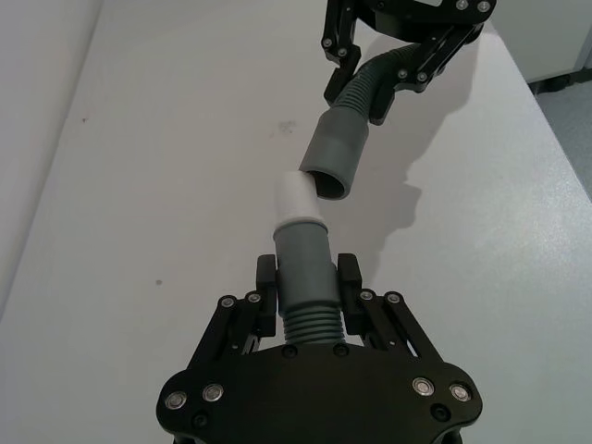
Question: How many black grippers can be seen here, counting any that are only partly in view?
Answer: There are two black grippers in view.

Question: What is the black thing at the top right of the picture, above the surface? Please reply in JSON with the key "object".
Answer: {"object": "robot gripper"}

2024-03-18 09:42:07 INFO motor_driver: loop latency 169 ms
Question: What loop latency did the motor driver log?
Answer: 169 ms

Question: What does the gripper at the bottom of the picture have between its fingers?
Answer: A grey hose end

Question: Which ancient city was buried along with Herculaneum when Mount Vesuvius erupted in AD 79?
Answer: Pompeii

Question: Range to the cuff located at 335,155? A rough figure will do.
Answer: 165 millimetres.

